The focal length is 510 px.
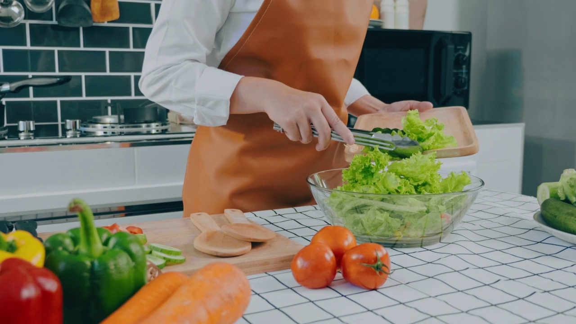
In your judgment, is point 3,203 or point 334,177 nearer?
point 334,177

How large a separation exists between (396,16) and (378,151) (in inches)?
69.8

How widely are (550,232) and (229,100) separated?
642 mm

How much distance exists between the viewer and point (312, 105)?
0.91 meters

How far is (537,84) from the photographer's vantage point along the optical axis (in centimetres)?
248

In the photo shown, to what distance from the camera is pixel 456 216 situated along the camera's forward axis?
0.89 metres

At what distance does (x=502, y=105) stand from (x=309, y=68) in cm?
188

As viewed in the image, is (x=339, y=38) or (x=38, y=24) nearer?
(x=339, y=38)

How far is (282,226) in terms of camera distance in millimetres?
1004

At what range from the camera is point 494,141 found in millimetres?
2383

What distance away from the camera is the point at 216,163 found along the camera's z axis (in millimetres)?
1236

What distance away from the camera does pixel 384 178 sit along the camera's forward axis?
34.8 inches

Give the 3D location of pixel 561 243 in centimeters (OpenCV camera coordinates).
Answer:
(48, 14, 91)

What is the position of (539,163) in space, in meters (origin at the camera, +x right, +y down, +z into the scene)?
(1.23, 0.01, 2.52)

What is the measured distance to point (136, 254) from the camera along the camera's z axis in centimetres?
52

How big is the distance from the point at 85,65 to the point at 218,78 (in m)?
1.38

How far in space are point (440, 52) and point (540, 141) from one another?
0.67m

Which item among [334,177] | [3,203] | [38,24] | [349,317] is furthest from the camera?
[38,24]

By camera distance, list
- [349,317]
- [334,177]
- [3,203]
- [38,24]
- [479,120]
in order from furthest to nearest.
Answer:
[479,120], [38,24], [3,203], [334,177], [349,317]

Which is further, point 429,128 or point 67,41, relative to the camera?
point 67,41

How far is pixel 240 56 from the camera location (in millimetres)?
1165

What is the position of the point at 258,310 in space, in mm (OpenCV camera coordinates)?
(-36, 180, 625)

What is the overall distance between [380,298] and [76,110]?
188 cm
